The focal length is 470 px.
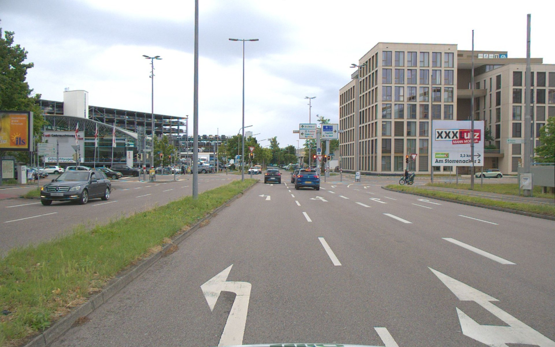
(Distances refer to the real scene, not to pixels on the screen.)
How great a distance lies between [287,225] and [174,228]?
12.3ft

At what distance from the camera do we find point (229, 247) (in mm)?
8930

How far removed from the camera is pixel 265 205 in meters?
18.7

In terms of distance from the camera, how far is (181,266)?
7.27m

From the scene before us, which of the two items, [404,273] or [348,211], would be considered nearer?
[404,273]

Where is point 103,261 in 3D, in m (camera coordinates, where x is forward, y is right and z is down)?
(6.43, -2.46, 1.19)

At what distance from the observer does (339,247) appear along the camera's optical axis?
30.6 feet

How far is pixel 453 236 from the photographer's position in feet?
36.2

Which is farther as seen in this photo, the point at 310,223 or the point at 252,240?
the point at 310,223

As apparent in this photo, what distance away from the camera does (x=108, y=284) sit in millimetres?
5655

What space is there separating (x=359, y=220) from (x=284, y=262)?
264 inches

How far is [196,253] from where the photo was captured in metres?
8.41

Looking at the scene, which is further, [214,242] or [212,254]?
[214,242]

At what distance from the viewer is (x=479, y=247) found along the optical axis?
30.9ft

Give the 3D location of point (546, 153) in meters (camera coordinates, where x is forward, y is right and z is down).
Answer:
(51.47, 29.15, -1.86)

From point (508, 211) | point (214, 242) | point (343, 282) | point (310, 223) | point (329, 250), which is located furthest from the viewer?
point (508, 211)

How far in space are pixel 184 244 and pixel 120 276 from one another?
319cm

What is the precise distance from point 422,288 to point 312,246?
328 cm

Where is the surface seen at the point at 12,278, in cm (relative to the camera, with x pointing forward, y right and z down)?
(564, -326, 123)

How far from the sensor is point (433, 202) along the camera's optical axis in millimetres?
23798

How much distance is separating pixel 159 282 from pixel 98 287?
1056 millimetres

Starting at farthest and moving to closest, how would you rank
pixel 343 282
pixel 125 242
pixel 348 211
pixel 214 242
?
pixel 348 211 > pixel 214 242 > pixel 125 242 > pixel 343 282

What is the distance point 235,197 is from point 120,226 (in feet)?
40.6
